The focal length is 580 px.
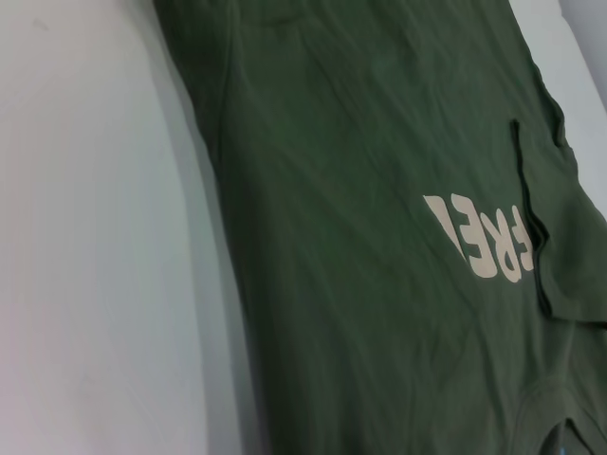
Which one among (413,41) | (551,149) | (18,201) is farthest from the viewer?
(551,149)

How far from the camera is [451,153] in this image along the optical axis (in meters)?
0.376

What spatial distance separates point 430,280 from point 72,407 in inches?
7.54

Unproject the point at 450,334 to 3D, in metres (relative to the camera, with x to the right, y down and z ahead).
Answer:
(0.077, 0.051, 0.292)

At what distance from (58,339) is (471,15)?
45.8 cm

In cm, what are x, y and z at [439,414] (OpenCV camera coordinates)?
(6.3, 8.2, 26.0)

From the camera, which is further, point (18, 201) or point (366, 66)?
point (366, 66)

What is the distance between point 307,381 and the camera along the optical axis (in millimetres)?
198

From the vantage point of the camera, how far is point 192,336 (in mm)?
185

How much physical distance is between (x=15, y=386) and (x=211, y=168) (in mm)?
104

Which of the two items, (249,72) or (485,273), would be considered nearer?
(249,72)

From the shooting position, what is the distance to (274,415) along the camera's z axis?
0.193m

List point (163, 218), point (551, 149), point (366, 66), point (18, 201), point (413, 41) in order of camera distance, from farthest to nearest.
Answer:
point (551, 149) > point (413, 41) > point (366, 66) > point (163, 218) > point (18, 201)

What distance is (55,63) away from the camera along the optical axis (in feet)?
0.601

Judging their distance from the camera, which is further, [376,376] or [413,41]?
[413,41]

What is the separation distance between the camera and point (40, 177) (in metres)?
0.166

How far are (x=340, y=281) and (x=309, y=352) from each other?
0.039 m

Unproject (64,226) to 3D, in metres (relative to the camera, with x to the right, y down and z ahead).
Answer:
(-0.066, -0.002, 0.167)

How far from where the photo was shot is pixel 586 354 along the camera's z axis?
16.49 inches

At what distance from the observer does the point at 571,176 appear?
1.735 feet

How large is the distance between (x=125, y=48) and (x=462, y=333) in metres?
0.211

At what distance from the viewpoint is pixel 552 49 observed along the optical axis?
0.698 metres

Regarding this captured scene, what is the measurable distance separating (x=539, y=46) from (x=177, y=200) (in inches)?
22.96
